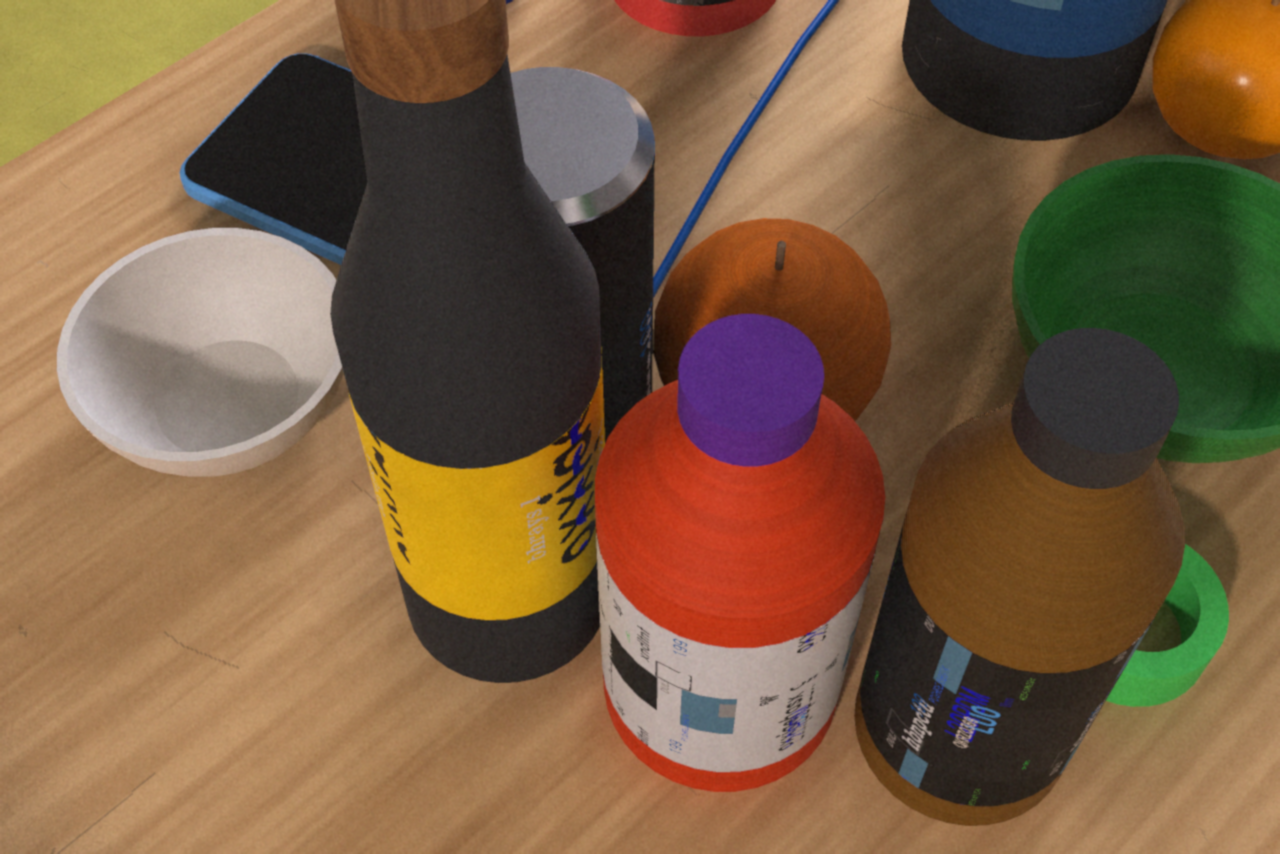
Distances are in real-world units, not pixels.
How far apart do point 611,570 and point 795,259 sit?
130 mm

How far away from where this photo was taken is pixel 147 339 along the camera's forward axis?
1.665ft

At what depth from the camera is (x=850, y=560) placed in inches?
13.95

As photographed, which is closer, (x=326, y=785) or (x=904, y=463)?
(x=326, y=785)

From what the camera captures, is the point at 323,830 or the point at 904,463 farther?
the point at 904,463

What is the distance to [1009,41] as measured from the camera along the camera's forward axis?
0.537 m

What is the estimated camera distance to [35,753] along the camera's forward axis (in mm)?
444

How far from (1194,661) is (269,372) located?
0.956 feet

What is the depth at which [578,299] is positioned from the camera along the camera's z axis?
13.59 inches

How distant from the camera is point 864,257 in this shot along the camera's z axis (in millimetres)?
542

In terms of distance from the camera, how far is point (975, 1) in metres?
0.533

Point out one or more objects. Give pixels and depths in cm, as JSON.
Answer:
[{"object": "bottle", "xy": [733, 558], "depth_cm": 34.4}]

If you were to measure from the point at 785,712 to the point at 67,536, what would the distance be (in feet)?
0.748

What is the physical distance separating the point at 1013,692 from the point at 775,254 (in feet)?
0.501

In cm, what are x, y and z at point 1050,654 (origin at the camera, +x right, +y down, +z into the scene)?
(8.8, 4.9, 34.3)

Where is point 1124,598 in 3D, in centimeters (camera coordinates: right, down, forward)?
(10.1, 3.6, 33.5)

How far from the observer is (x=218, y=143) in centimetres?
56.0

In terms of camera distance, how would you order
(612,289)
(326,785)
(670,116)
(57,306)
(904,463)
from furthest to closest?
(670,116), (57,306), (904,463), (326,785), (612,289)
